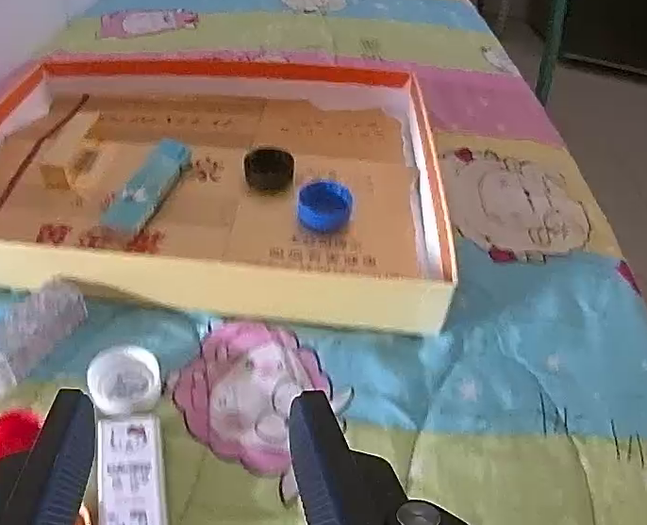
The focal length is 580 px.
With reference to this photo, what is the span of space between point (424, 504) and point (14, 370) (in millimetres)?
209

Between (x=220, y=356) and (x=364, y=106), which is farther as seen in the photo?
(x=364, y=106)

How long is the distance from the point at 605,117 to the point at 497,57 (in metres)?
1.388

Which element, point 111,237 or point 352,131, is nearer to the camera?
point 111,237

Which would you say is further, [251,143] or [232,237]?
[251,143]

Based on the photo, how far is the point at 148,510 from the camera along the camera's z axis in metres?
0.187

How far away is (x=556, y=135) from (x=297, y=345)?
31.2cm

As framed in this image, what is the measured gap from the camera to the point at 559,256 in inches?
12.90

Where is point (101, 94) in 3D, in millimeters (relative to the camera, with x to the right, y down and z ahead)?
(-177, -138, 435)

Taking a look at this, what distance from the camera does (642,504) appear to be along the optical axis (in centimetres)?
21.1

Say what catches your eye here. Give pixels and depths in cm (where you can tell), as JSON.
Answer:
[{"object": "wooden block", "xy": [71, 161], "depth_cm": 33.4}, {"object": "clear plastic box", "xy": [24, 340]}, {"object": "white printed box", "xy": [134, 510], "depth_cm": 18.6}, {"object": "shallow cardboard tray", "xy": [170, 293], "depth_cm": 26.5}, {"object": "teal box", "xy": [148, 185], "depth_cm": 32.2}, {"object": "red cap", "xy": [9, 434], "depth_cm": 20.6}]

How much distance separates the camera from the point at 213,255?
11.92 inches

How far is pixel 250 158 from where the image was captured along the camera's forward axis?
34.6 centimetres

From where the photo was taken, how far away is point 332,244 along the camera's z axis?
12.42 inches

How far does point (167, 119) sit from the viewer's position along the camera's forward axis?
409mm

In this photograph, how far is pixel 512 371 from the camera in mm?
263

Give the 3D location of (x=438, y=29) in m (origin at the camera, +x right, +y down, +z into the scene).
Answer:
(0.138, -0.257, 0.611)

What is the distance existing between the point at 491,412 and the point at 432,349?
4.2cm
